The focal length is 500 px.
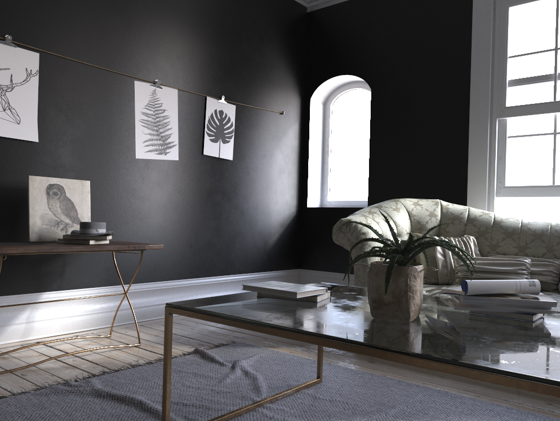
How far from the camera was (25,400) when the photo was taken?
2.37 m

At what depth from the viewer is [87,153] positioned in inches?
155

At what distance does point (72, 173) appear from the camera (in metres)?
3.84

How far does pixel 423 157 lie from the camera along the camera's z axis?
5.15 meters

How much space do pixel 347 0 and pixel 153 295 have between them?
3.95 metres

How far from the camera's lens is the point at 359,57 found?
5682mm

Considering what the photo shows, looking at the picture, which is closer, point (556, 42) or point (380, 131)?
point (556, 42)

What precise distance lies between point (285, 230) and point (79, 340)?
2.86 m

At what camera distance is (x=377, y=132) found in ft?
18.0

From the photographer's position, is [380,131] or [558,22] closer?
[558,22]

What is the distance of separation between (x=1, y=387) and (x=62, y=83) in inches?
88.2

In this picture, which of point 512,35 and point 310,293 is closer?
point 310,293

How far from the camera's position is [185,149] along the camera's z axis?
4.71m

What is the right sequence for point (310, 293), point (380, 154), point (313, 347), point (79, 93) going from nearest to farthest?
point (310, 293)
point (313, 347)
point (79, 93)
point (380, 154)

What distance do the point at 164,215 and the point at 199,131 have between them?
91 centimetres

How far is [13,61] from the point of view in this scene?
3509 millimetres

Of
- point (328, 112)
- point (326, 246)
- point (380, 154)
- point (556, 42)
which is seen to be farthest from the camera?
point (328, 112)

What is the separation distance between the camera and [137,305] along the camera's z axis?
14.0 ft

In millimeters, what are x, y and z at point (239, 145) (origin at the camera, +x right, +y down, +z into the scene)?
(-424, -679, 5276)

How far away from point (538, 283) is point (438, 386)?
116 cm

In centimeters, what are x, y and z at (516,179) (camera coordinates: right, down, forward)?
(215, -28, 456)

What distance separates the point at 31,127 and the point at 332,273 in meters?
3.51

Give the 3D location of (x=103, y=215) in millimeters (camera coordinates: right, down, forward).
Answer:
(-1429, 44, 4052)
